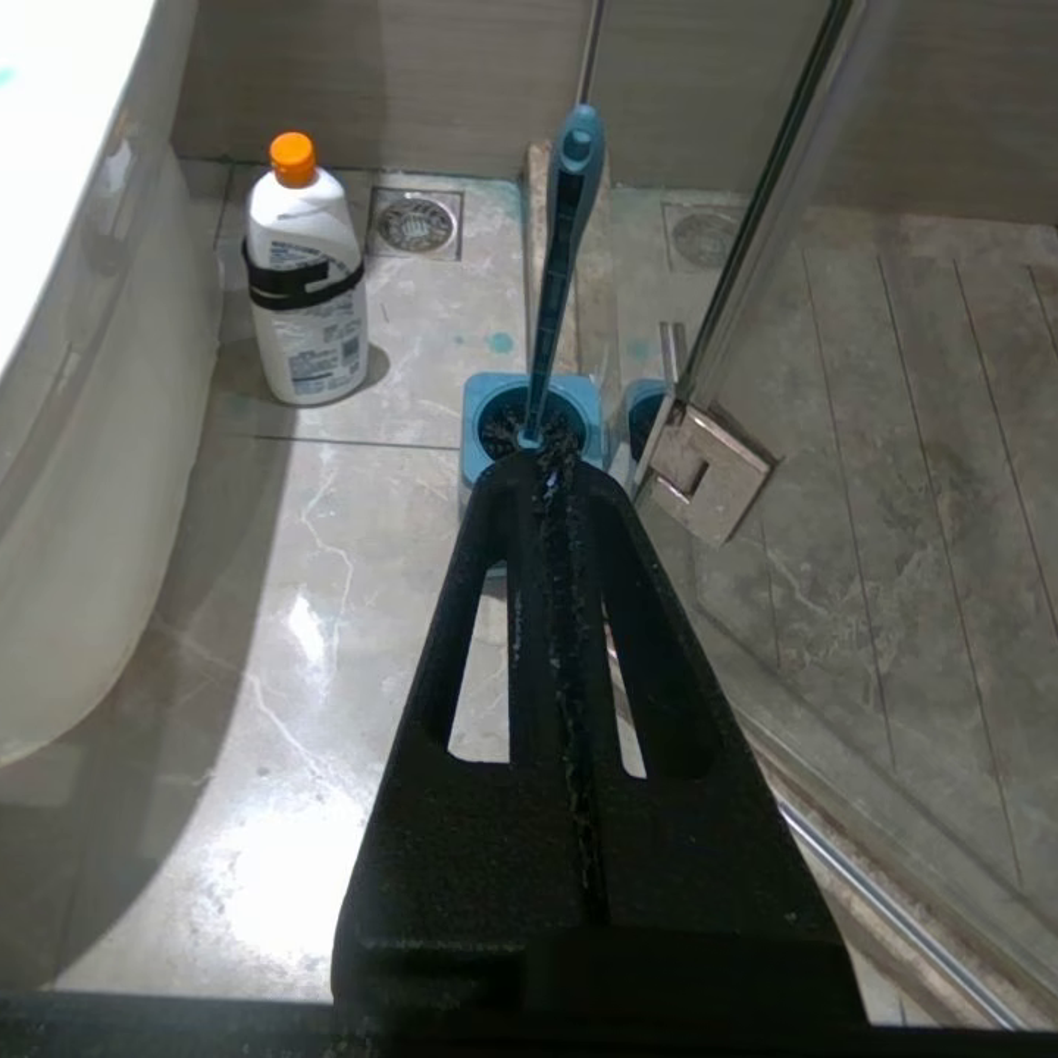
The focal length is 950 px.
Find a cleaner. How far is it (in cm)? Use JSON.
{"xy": [306, 271], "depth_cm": 70.3}
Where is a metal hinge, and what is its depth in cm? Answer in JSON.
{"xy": [709, 466], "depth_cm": 49.1}
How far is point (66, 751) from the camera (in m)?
0.71
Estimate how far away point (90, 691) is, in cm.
72.1
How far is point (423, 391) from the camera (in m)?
0.86
